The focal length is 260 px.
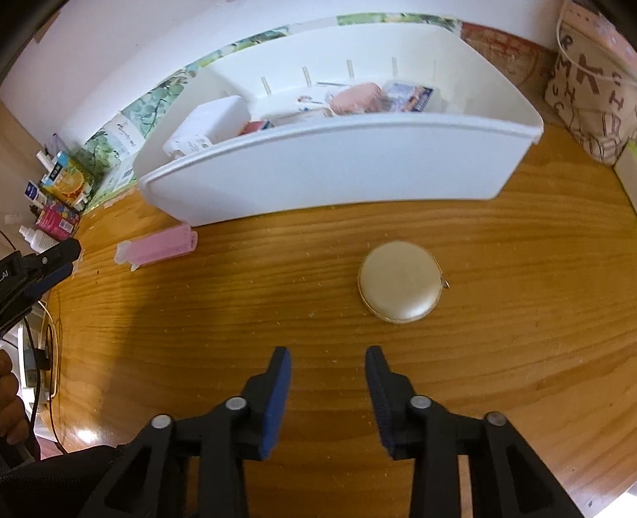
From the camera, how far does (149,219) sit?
0.27 m

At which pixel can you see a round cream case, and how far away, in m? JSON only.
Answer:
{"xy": [400, 282], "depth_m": 0.151}

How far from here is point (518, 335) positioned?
130 mm

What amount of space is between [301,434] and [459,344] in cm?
11.7

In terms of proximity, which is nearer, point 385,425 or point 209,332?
point 385,425

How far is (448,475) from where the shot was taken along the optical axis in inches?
1.53

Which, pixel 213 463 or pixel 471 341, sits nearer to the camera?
pixel 213 463

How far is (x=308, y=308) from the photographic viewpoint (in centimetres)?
17.3

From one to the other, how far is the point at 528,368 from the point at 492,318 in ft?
0.15

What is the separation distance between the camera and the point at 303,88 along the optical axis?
304 millimetres

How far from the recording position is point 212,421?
0.06 meters

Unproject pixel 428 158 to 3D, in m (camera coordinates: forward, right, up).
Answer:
(0.141, 0.066, 0.064)

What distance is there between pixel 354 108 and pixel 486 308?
0.573ft

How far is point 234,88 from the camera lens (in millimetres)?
300

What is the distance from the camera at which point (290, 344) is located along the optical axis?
0.17 meters

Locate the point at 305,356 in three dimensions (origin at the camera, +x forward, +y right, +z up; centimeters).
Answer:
(16.0, -0.9, -6.3)

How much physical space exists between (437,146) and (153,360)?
0.895 ft
